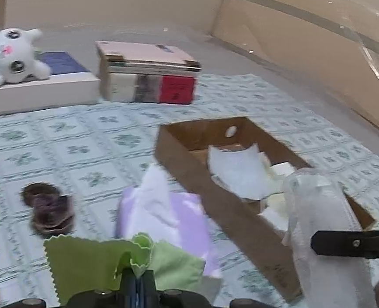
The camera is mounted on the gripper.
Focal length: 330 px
From the lens, pixel (349, 300) is about 0.216 m away.
distance from the purple tissue pack at (170, 222) to the flat white box at (17, 96) is roughly 0.458 m
Relative to the camera, the plush bunny at (2, 58) sits at a depth of 0.551 m.
